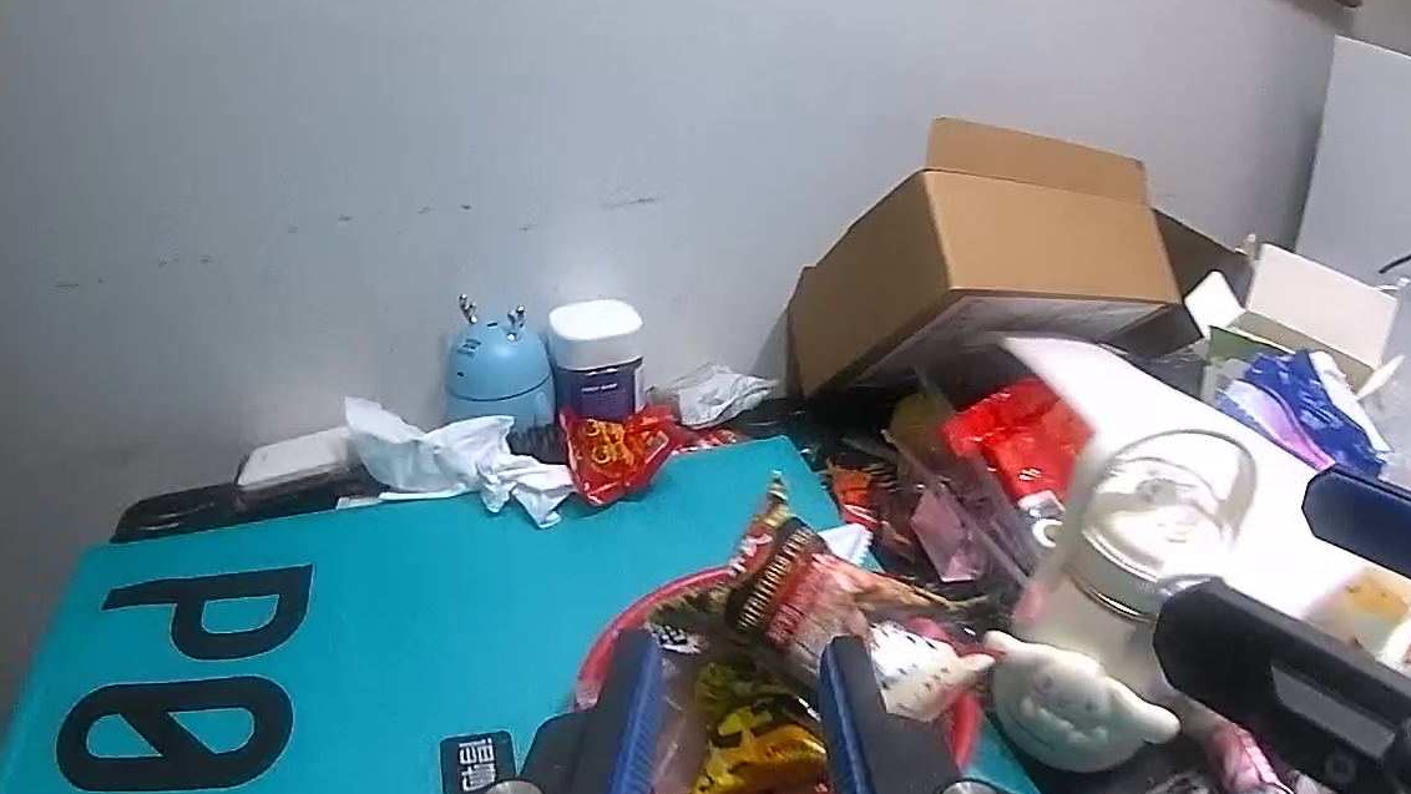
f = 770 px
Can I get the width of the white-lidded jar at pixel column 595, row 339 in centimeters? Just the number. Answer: 6.8
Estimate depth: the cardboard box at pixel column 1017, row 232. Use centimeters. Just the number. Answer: 46.9
